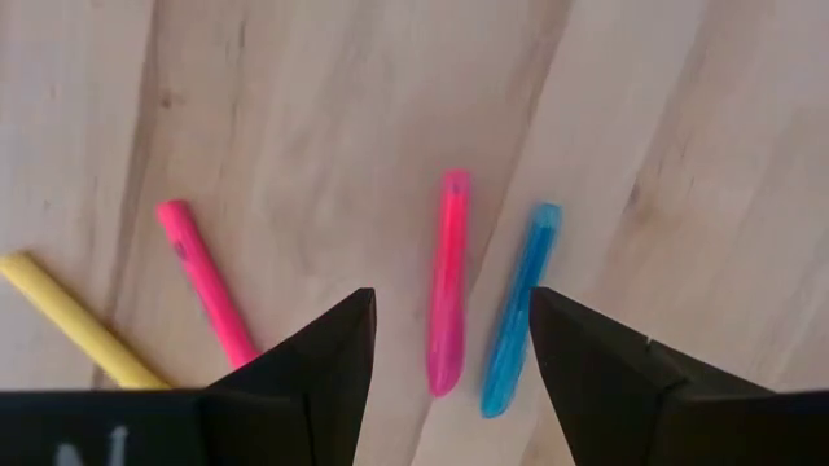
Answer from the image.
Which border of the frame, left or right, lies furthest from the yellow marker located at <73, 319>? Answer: right
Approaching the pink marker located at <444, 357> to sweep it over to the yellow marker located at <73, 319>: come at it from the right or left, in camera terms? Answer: right
